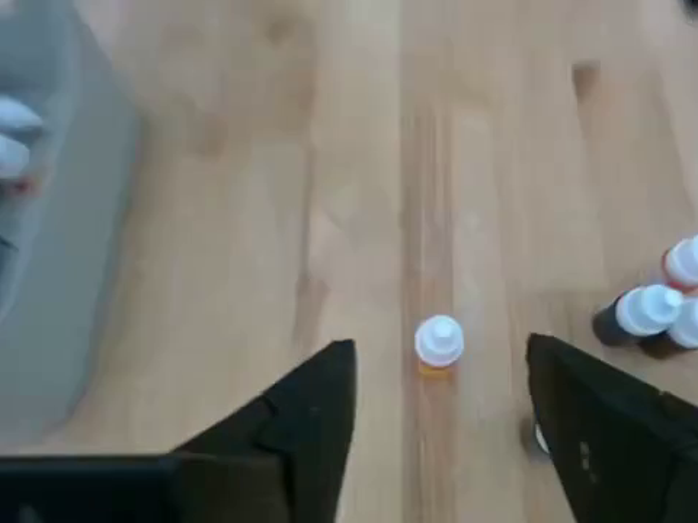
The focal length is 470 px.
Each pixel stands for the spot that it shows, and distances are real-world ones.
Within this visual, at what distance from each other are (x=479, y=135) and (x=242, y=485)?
0.219m

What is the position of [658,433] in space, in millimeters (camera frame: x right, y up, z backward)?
(40, -23, -57)

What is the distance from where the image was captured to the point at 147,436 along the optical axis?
199 millimetres

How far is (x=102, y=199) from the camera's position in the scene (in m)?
0.221

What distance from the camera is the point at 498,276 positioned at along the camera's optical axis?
20.7cm

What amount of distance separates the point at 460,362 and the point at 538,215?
0.080 m

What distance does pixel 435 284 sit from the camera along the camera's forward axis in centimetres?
20.9

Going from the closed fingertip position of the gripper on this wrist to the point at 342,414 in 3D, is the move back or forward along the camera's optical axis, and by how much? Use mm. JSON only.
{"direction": "back", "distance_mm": 19}

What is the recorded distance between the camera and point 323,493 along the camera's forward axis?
0.077 meters

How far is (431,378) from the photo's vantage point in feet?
0.636

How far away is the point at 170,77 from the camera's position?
270mm

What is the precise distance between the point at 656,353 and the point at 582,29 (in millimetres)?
183

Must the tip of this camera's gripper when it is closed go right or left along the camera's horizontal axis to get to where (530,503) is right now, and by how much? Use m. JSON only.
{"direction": "right", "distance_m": 0.048}

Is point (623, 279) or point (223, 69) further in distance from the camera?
point (223, 69)

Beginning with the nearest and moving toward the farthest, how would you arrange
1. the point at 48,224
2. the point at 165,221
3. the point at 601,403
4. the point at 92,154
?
the point at 601,403, the point at 48,224, the point at 92,154, the point at 165,221

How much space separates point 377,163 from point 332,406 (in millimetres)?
172

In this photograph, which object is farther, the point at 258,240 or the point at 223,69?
the point at 223,69

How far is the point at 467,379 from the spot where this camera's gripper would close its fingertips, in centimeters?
9.4

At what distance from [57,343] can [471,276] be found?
169 millimetres

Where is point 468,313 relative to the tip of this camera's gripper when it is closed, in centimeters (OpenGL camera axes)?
(3.2, -0.2, -9.4)

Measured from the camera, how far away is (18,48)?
23.2cm

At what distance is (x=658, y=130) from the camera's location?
0.737 feet

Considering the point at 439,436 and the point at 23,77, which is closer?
the point at 439,436

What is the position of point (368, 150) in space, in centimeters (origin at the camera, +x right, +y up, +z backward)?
(1.0, 5.6, -23.8)

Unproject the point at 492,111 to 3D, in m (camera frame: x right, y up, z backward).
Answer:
(0.075, 0.078, -0.239)

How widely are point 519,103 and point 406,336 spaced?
5.39 inches

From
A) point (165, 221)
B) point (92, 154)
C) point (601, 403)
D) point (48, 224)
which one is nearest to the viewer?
point (601, 403)
